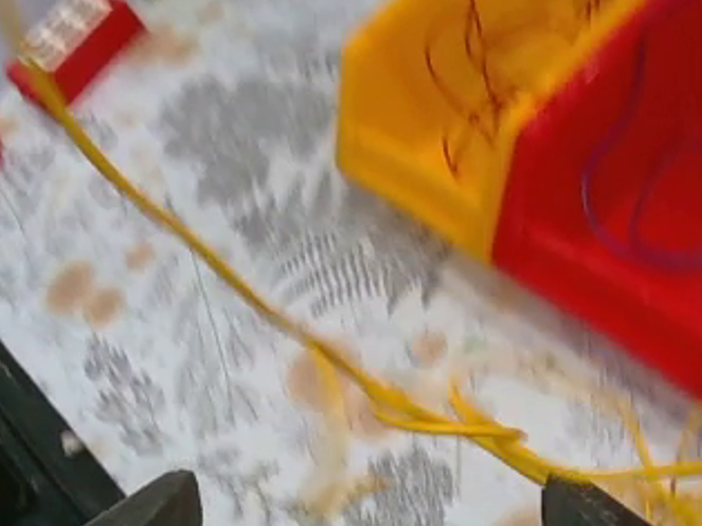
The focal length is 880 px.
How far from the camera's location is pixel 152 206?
1.883 ft

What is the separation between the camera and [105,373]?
0.508 metres

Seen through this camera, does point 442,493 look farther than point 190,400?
No

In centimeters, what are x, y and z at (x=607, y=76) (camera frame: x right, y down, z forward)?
(10.5, -7.5, 36.5)

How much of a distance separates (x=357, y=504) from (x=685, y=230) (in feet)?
0.623

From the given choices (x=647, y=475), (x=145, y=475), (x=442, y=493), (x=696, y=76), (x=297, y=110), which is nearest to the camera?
(x=647, y=475)

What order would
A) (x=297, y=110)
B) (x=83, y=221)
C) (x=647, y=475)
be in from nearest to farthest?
(x=647, y=475) → (x=297, y=110) → (x=83, y=221)

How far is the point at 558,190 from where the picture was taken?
379 mm

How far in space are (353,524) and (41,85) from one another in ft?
1.476

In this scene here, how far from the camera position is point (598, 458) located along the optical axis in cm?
34.8

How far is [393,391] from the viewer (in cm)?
41.1

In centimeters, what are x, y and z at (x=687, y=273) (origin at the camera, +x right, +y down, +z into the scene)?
(14.5, 0.4, 37.4)

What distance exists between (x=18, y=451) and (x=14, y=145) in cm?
28.4

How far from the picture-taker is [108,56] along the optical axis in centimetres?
69.3

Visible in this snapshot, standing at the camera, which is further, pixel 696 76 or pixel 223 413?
pixel 223 413

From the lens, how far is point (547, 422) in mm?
368

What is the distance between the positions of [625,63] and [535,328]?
0.388 ft

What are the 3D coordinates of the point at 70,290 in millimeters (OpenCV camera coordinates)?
(-179, 19, 566)

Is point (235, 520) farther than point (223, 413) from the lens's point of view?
No

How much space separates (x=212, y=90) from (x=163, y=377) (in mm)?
226

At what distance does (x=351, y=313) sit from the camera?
45.1 cm

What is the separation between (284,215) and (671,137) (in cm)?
21.7

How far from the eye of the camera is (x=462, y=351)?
1.339ft
